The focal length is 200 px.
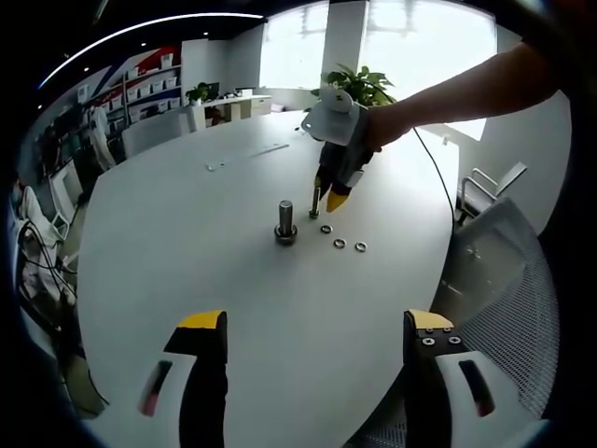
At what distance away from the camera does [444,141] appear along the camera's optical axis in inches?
49.04

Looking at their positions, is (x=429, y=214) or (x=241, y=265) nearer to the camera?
(x=241, y=265)

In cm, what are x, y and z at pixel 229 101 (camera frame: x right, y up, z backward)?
(-115.0, 187.4, -230.1)

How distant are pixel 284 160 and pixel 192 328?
52.4 centimetres

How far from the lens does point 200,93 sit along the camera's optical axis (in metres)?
2.036

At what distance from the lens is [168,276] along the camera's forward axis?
0.226 m

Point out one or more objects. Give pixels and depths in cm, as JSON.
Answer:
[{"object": "small bolt", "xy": [315, 201], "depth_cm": 34.1}, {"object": "washers", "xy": [340, 244], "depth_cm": 30.5}]

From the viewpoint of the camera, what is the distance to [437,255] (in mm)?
299

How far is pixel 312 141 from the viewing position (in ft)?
2.334

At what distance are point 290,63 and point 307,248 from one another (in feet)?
11.823

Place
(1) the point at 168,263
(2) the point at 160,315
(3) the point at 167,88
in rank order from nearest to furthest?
(2) the point at 160,315, (1) the point at 168,263, (3) the point at 167,88

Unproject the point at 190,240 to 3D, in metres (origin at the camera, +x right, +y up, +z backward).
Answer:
(-0.193, -0.019, -0.284)

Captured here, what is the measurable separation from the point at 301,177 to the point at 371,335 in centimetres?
37.2

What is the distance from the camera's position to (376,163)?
589 mm

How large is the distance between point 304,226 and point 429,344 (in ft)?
0.905

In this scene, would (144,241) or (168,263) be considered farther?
(144,241)

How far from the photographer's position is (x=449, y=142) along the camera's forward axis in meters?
1.381

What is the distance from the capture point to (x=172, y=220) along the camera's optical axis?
0.315 metres
